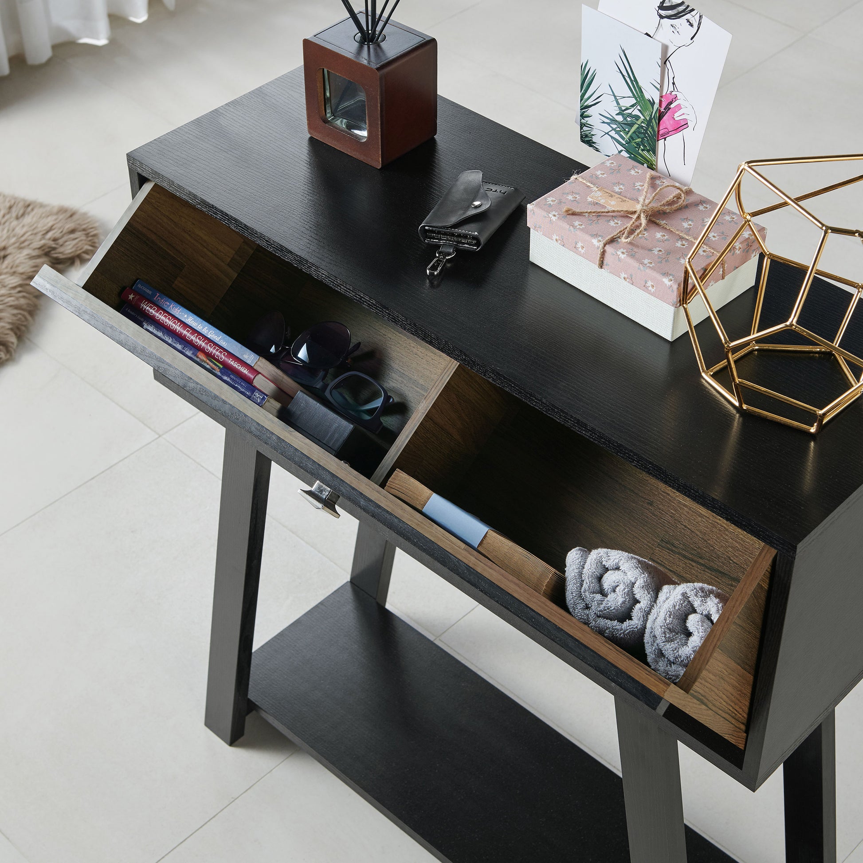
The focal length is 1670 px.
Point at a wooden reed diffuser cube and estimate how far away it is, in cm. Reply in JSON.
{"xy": [370, 91], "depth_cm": 148.3}
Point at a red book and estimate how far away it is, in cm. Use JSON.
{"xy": [205, 344], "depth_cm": 156.5}
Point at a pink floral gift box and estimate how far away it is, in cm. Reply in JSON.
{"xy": [646, 243], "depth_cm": 135.3}
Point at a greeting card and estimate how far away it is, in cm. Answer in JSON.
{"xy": [619, 89], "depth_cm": 139.8}
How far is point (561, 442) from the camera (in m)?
1.611
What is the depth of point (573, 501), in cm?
157.5
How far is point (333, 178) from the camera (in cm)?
154.0
